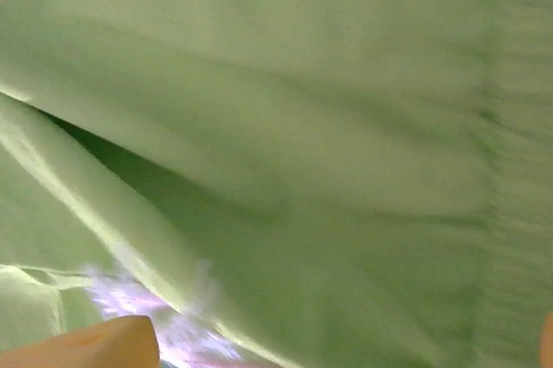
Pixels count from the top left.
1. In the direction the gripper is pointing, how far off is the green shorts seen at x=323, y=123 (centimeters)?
Still 7.7 centimeters.
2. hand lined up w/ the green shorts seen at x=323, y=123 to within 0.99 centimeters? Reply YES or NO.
NO
